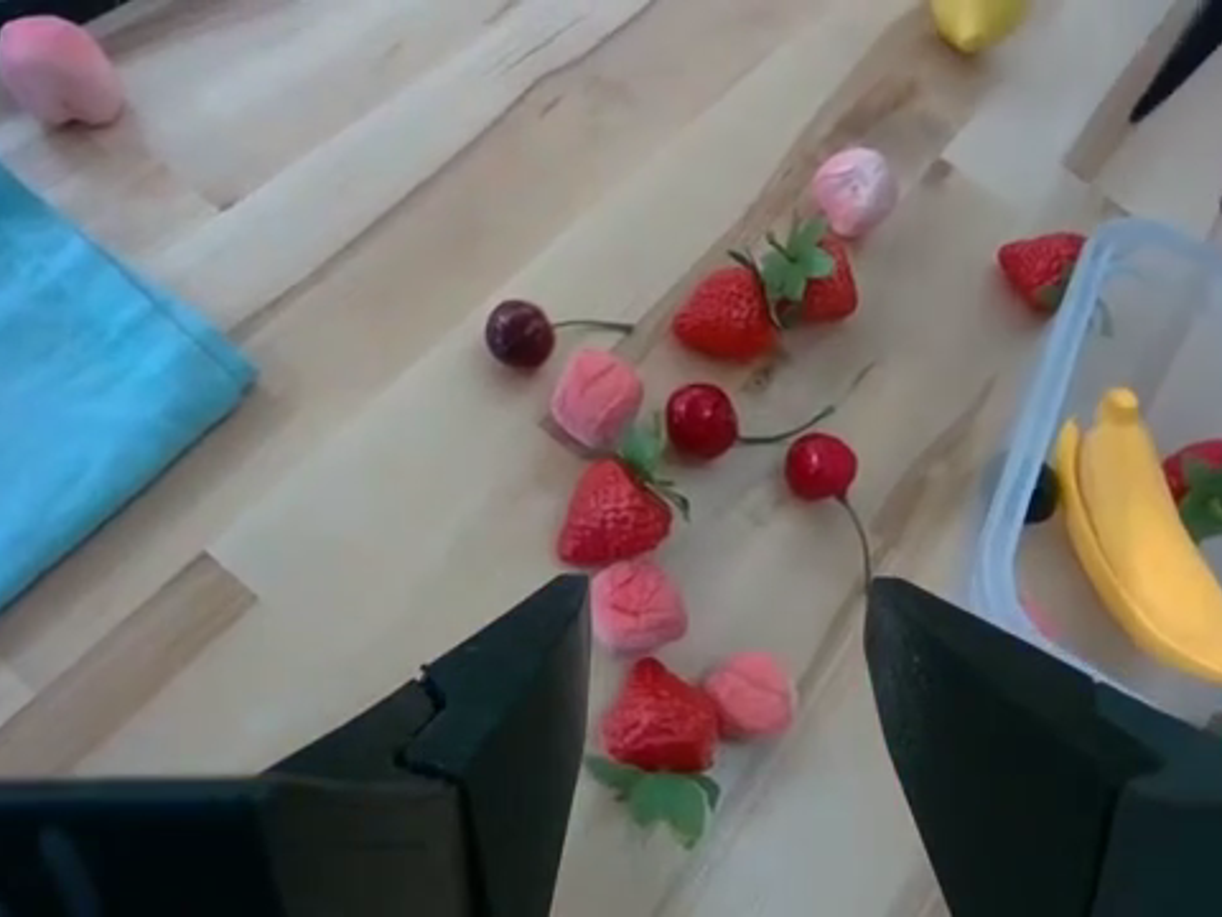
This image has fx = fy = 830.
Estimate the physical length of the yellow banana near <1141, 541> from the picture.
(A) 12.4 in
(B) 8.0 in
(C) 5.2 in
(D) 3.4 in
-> D
